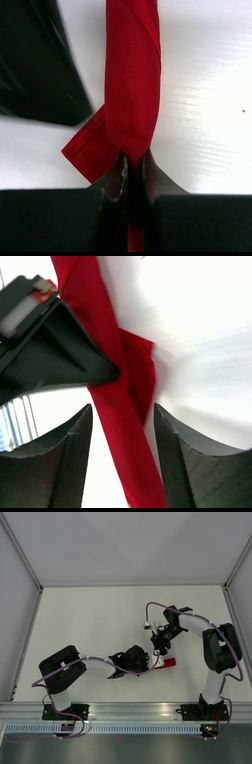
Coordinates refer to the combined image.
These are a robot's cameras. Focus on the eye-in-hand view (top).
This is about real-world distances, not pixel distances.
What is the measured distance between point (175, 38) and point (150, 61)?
4.0 cm

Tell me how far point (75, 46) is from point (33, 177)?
0.384 ft

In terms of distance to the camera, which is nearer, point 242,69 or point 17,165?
point 242,69

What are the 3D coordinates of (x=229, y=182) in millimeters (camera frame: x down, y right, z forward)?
(40, 74, 143)

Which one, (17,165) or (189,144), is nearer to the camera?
(189,144)

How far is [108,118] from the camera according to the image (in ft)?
0.437

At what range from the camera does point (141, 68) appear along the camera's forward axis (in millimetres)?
130

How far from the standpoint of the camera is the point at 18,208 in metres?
0.034

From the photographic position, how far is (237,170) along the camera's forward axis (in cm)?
14.2

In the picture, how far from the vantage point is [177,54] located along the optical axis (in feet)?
0.510

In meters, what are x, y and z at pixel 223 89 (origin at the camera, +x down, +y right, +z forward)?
(-0.027, 0.072, 0.146)

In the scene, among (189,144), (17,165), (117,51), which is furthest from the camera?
(17,165)

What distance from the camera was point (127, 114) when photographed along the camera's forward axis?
0.129 m

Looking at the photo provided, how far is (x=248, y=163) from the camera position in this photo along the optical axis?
14.1cm

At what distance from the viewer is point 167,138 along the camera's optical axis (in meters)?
0.155

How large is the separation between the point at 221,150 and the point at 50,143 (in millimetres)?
137

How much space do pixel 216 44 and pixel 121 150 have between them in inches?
4.14
